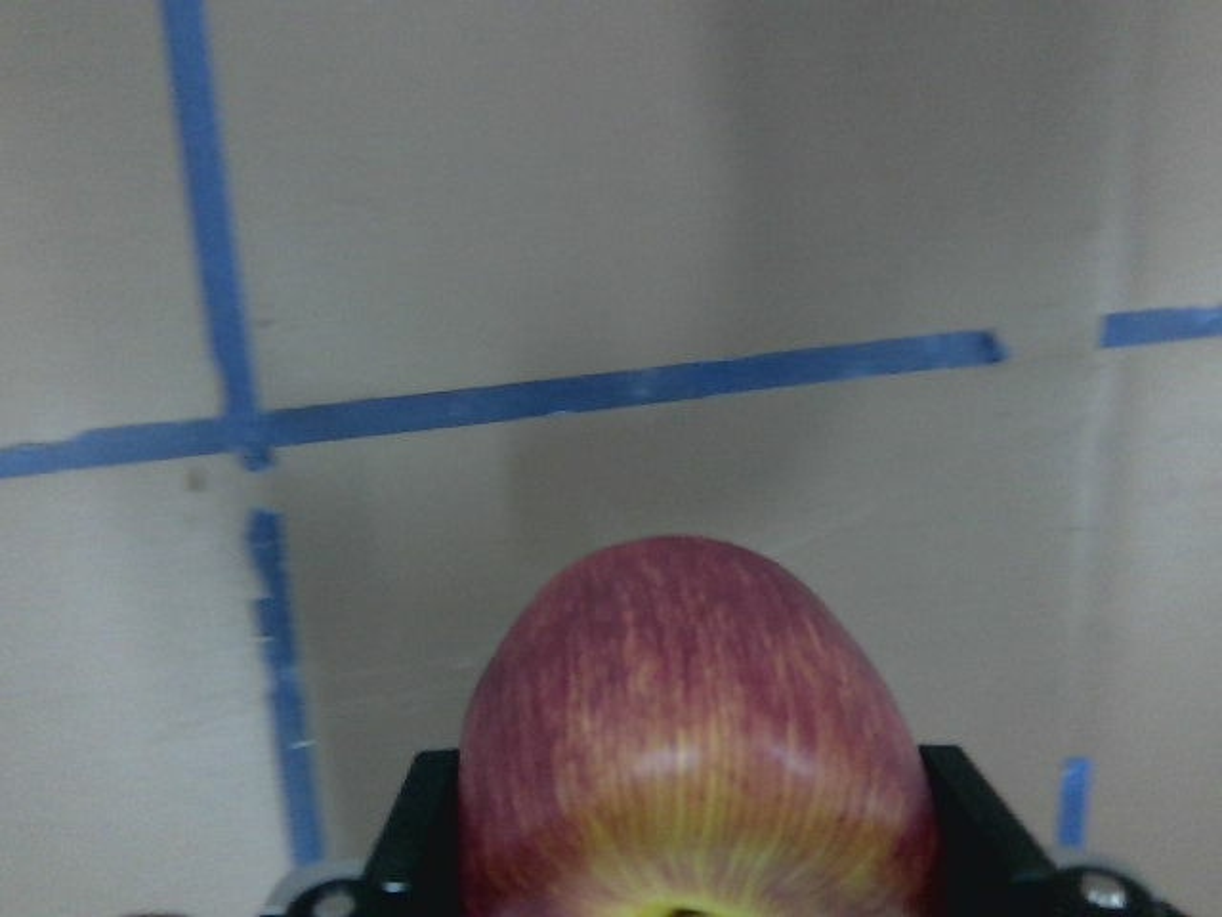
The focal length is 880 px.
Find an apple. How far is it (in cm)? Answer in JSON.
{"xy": [684, 746], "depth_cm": 13.4}
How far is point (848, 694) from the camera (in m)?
0.144
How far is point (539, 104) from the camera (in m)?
0.231
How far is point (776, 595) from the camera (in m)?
0.159
